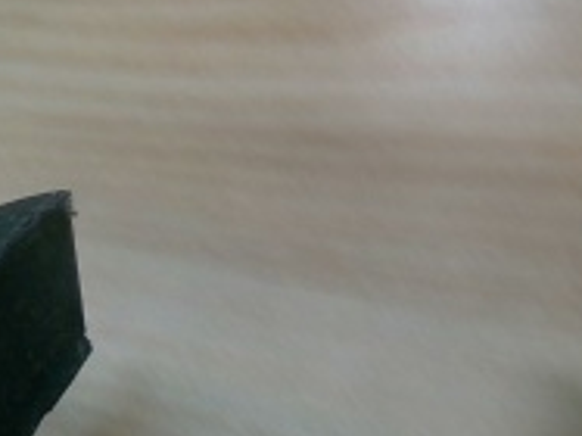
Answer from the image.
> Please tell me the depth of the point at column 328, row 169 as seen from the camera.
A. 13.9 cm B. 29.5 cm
A. 13.9 cm
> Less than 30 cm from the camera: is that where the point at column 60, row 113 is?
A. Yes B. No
A. Yes
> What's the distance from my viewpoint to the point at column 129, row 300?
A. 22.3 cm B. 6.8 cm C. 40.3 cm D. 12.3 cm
D. 12.3 cm
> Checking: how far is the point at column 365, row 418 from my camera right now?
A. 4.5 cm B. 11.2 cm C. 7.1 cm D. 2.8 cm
B. 11.2 cm
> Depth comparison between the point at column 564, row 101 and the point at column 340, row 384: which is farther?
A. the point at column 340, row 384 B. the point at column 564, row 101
B. the point at column 564, row 101
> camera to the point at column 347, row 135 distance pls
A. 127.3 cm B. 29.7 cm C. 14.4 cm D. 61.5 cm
C. 14.4 cm
